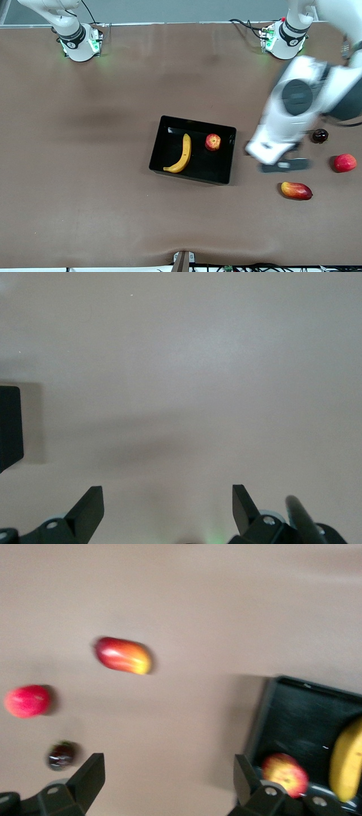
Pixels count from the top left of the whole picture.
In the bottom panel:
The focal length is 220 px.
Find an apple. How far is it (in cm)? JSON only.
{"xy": [286, 773], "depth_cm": 38.7}
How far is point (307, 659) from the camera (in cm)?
42.1
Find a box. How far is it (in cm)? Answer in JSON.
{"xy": [295, 714], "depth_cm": 43.4}
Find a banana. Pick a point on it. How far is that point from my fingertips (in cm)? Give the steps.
Where the fingertips would meet: pixel (169, 765), depth ≈ 16.4 cm
Banana: pixel (346, 762), depth ≈ 38.6 cm
Forward = object depth - fingertip depth = 38.6 - 16.4 = 22.2 cm
Right of the fingertips ≈ 30.1 cm
Down from the fingertips ≈ 7.9 cm
Straight-line distance = √(forward² + right² + down²) = √(22.2² + 30.1² + 7.9²) = 38.2 cm
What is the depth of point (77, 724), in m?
0.519
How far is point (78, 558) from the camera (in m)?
0.473
